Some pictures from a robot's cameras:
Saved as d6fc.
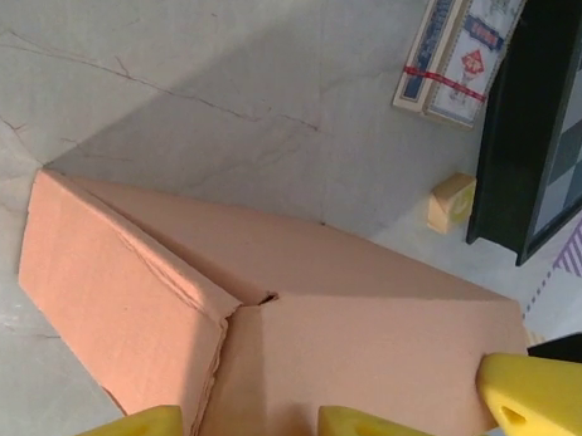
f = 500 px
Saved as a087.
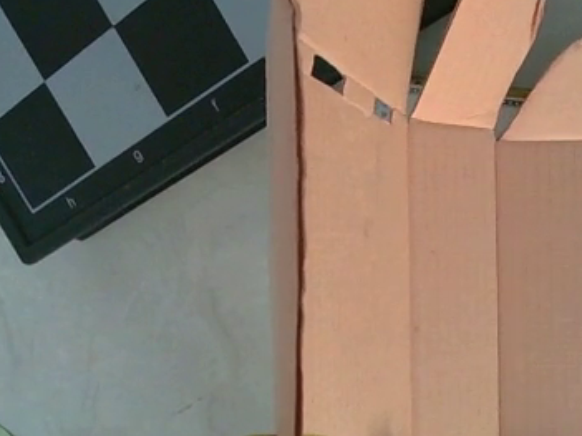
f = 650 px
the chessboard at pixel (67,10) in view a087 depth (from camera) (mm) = 249
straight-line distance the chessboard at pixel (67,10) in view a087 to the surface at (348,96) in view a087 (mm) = 156
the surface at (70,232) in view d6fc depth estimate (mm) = 134
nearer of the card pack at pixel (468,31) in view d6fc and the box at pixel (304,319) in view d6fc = box
